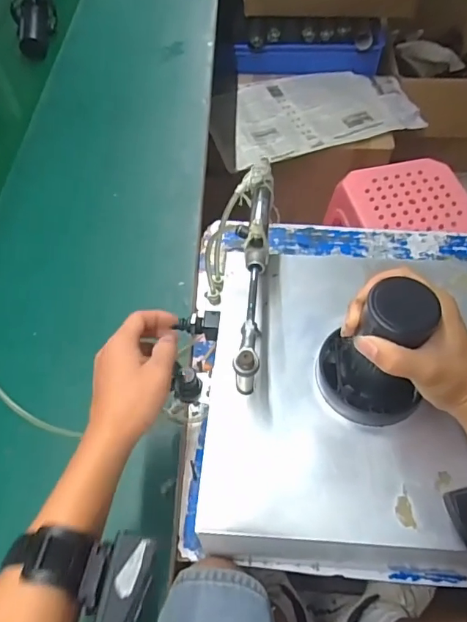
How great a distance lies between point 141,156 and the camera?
2.909 feet

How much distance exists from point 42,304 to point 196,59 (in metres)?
0.715

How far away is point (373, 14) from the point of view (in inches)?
62.25

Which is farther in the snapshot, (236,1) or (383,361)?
(236,1)

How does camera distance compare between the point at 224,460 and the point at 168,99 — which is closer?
the point at 224,460

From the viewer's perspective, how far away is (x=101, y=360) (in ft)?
1.363

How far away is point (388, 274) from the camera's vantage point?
15.21 inches

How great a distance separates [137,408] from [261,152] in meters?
1.193

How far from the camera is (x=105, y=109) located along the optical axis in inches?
39.22

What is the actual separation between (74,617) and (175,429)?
0.279 m

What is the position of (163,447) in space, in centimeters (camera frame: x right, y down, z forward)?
(-8.4, 16.2, 57.4)

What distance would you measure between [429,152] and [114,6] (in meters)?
1.109

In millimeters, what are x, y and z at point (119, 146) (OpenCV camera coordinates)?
(-216, -311, 908)

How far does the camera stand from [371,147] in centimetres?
145.7

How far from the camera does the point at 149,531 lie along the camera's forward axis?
1.716 ft

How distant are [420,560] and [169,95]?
3.103ft

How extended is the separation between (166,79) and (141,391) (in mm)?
880

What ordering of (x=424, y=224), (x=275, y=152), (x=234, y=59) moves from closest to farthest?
(x=424, y=224) → (x=275, y=152) → (x=234, y=59)

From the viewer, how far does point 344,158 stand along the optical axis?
1474mm

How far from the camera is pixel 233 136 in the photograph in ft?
4.871

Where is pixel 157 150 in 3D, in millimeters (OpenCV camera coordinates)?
(-143, -300, 900)

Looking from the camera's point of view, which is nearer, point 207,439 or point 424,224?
point 207,439

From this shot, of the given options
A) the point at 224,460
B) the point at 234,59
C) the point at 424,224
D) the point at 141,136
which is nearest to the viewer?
the point at 224,460
